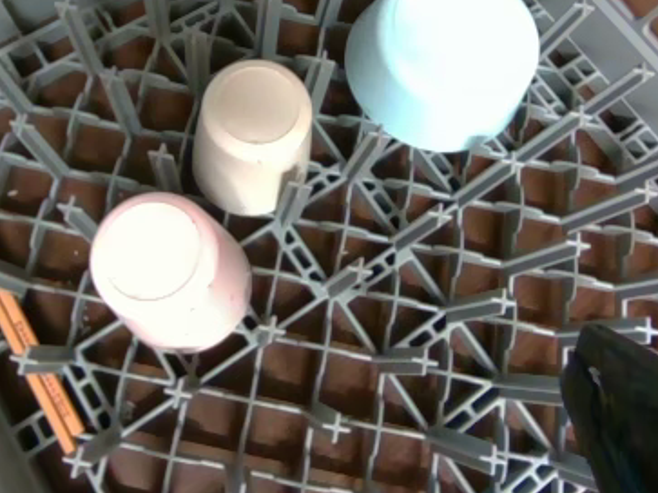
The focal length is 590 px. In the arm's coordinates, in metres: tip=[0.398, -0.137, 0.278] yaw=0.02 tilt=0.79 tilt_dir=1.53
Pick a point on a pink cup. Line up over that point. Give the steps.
Pink cup: pixel (169, 261)
Going straight down, the gripper lands at: (242, 387)
Error right in the image: about -0.034 m
Error up in the image: about 0.050 m
Image right, in the arm's axes = (cos(yaw), sin(yaw)) = (cos(0.02), sin(0.02)) = (1.000, 0.020)
Image up, in the arm's axes = (-sin(yaw), cos(yaw)) = (-0.020, 1.000)
Move = error right * image right + error up * image up = -0.034 * (1.000, 0.020) + 0.050 * (-0.020, 1.000) = (-0.035, 0.049) m
New position = tip + move = (0.398, -0.137) + (-0.035, 0.049) = (0.363, -0.088) m
Distance to move = sqrt((-0.035)^2 + 0.049^2) = 0.060 m
Lined up to begin with (within 0.02 m)? 0.060 >= 0.02, so no
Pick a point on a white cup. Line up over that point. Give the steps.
White cup: pixel (254, 129)
Going straight down, the gripper lands at: (242, 387)
Error right in the image: about 0.002 m
Error up in the image: about 0.122 m
Image right, in the arm's axes = (cos(yaw), sin(yaw)) = (cos(0.02), sin(0.02)) = (1.000, 0.020)
Image up, in the arm's axes = (-sin(yaw), cos(yaw)) = (-0.020, 1.000)
Move = error right * image right + error up * image up = 0.002 * (1.000, 0.020) + 0.122 * (-0.020, 1.000) = (0.000, 0.122) m
New position = tip + move = (0.398, -0.137) + (0.000, 0.122) = (0.398, -0.015) m
Distance to move = sqrt(0.000^2 + 0.122^2) = 0.122 m
Lined up to begin with (within 0.02 m)? 0.122 >= 0.02, so no
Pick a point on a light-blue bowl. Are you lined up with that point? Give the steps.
Light-blue bowl: pixel (443, 38)
Going straight down, the gripper lands at: (242, 387)
Error right in the image: about 0.110 m
Error up in the image: about 0.187 m
Image right, in the arm's axes = (cos(yaw), sin(yaw)) = (cos(0.02), sin(0.02)) = (1.000, 0.020)
Image up, in the arm's axes = (-sin(yaw), cos(yaw)) = (-0.020, 1.000)
Move = error right * image right + error up * image up = 0.110 * (1.000, 0.020) + 0.187 * (-0.020, 1.000) = (0.106, 0.189) m
New position = tip + move = (0.398, -0.137) + (0.106, 0.189) = (0.504, 0.052) m
Distance to move = sqrt(0.106^2 + 0.189^2) = 0.217 m
Lined up (within 0.02 m)? 0.217 >= 0.02, so no
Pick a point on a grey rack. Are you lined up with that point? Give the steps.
Grey rack: pixel (40, 49)
Going straight down, the gripper lands at: (242, 387)
Error right in the image: about -0.146 m
Error up in the image: about 0.221 m
Image right, in the arm's axes = (cos(yaw), sin(yaw)) = (cos(0.02), sin(0.02)) = (1.000, 0.020)
Image up, in the arm's axes = (-sin(yaw), cos(yaw)) = (-0.020, 1.000)
Move = error right * image right + error up * image up = -0.146 * (1.000, 0.020) + 0.221 * (-0.020, 1.000) = (-0.150, 0.218) m
New position = tip + move = (0.398, -0.137) + (-0.150, 0.218) = (0.248, 0.081) m
Distance to move = sqrt((-0.150)^2 + 0.218^2) = 0.265 m
Lined up (within 0.02 m)? 0.265 >= 0.02, so no
